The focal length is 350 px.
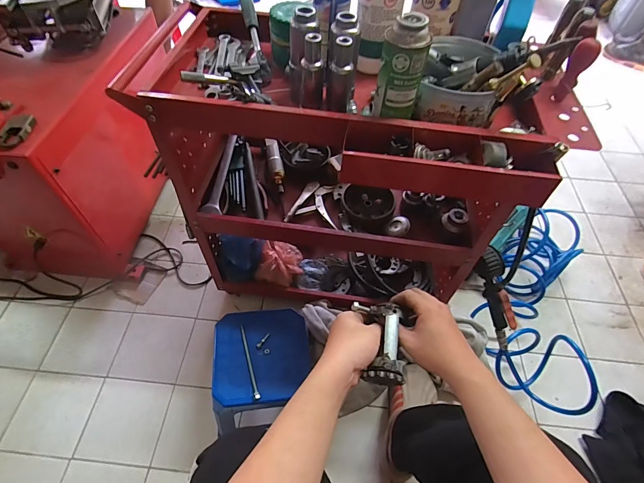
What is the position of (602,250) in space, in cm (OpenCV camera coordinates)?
(106.8, 3.4, 138.1)

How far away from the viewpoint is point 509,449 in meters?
0.390

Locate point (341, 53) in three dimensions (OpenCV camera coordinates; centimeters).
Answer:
(3.0, -28.6, 55.0)

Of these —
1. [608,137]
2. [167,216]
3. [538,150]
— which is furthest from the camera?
[608,137]

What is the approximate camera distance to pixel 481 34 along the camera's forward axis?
2.304 feet

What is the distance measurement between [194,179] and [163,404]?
62.0cm

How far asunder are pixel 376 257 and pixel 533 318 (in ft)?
1.665

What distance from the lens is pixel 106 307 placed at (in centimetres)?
111.8

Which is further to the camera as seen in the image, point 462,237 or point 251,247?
point 251,247

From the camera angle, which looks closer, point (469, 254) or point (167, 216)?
point (469, 254)

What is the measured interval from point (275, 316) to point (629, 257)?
1340mm

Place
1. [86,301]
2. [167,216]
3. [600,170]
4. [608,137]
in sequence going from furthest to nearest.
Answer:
[608,137] → [600,170] → [167,216] → [86,301]

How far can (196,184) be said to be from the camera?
844 mm

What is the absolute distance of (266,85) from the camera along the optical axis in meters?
0.706

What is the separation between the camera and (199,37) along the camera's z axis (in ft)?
2.585

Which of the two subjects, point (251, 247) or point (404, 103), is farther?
point (251, 247)

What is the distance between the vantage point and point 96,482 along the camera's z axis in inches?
32.99

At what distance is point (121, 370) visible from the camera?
39.40 inches

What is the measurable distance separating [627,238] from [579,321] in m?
0.482

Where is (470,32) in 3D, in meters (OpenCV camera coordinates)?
(0.286, -0.401, 0.701)

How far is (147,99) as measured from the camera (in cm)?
58.8

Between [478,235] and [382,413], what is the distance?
54.8 centimetres

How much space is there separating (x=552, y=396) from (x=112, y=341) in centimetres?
131.2
